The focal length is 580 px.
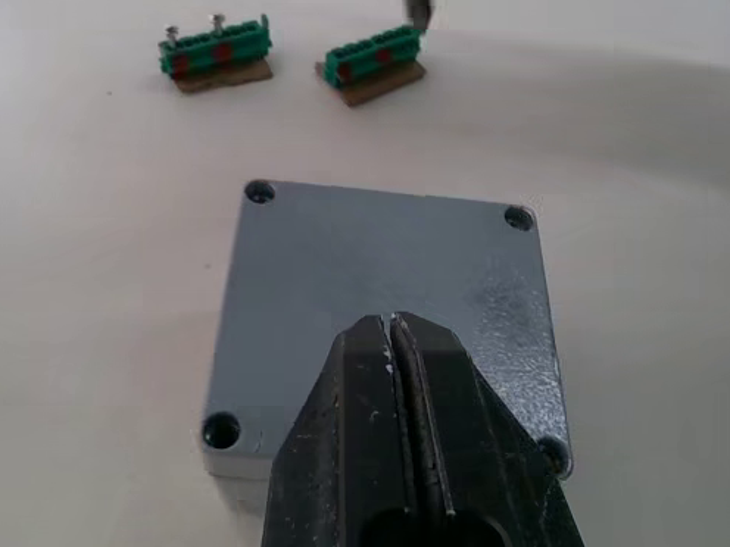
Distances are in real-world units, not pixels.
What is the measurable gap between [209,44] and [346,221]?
12.7 cm

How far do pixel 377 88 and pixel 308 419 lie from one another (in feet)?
0.621

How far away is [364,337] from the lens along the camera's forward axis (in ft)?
0.311

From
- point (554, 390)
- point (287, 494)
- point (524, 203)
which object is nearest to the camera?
point (287, 494)

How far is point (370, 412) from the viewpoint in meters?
0.067

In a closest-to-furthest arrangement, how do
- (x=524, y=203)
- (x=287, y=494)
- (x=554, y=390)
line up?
(x=287, y=494) → (x=554, y=390) → (x=524, y=203)

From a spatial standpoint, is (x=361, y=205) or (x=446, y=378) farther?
(x=361, y=205)

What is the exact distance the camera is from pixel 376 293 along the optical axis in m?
0.126

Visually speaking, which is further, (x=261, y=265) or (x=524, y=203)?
(x=524, y=203)

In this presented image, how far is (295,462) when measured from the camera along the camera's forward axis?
0.208 ft

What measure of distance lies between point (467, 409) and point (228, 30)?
0.677ft

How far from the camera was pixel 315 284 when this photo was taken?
0.126 meters

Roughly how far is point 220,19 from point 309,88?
0.184ft

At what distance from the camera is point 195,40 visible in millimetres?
224

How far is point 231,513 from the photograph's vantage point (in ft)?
0.440

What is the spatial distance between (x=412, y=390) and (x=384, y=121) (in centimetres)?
17.4

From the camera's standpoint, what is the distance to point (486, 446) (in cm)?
6.3

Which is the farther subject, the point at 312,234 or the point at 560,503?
the point at 312,234

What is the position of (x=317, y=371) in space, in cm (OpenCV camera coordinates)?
(-0.9, 1.9, 11.2)

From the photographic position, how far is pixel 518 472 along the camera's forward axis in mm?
61

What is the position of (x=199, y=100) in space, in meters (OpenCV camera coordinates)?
(-0.065, -0.068, 0.224)

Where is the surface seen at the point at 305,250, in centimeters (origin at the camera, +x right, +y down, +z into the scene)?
(-1.4, -0.5, 13.0)

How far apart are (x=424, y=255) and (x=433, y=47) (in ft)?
0.512
